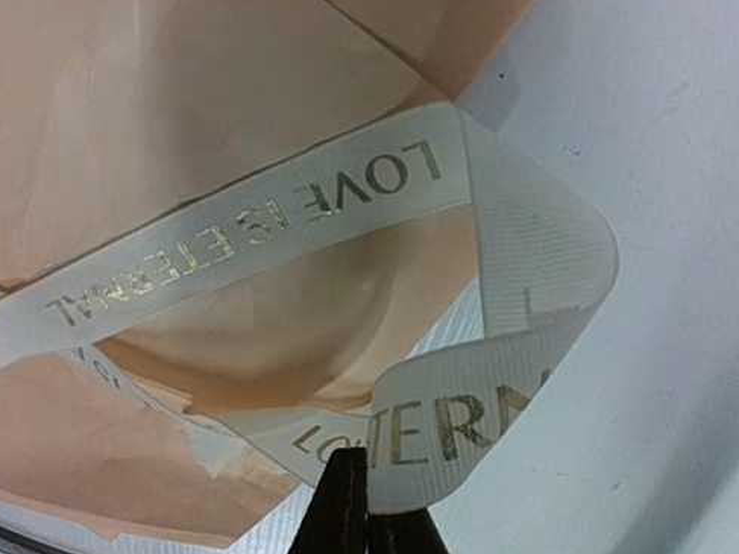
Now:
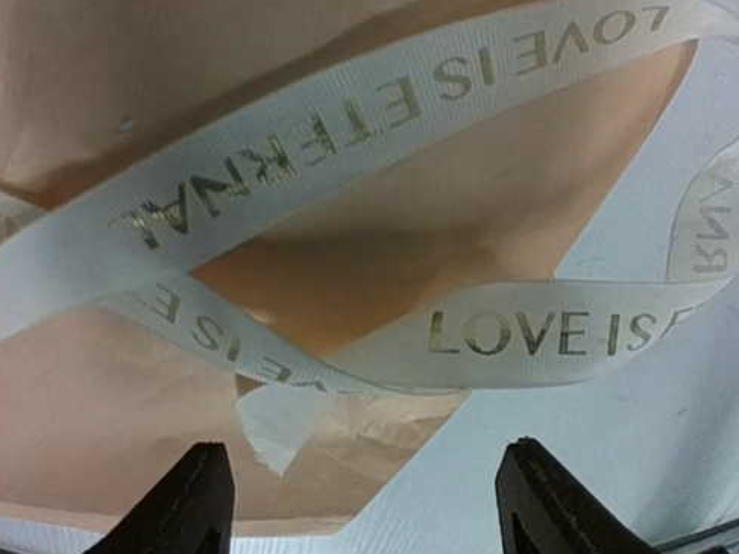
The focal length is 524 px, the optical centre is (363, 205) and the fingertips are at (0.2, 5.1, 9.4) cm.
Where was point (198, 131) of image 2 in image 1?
[92, 254]
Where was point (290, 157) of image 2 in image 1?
[149, 276]
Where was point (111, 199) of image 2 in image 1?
[44, 291]
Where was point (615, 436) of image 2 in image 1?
[526, 506]
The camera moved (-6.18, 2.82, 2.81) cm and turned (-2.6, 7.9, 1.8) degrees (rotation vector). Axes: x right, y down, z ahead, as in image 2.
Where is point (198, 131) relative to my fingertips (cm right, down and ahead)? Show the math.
Same point in image 1: (92, 254)
Lens distortion: too large to triangulate
Depth ~ 8.9 cm
Right of the camera = (x - centre x) * depth / focal length = (198 - 363) * 8.9 / 524 = -2.8 cm
Down from the camera = (y - centre y) * depth / focal length = (131 - 205) * 8.9 / 524 = -1.3 cm
From the fingertips = (right, down, depth) - fingertips = (-2.8, -1.3, 8.9) - (0.2, 5.1, 9.4) = (-3.0, -6.4, -0.5) cm
Between the fingers? no
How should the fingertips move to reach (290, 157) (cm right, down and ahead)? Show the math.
Same point in image 1: (149, 276)
Lens distortion: too large to triangulate
Depth ~ 9.6 cm
Right of the camera = (x - centre x) * depth / focal length = (290 - 363) * 9.6 / 524 = -1.3 cm
Down from the camera = (y - centre y) * depth / focal length = (157 - 205) * 9.6 / 524 = -0.9 cm
From the fingertips = (right, down, depth) - fingertips = (-1.3, -0.9, 9.6) - (0.2, 5.1, 9.4) = (-1.5, -6.0, 0.2) cm
Between the fingers? no
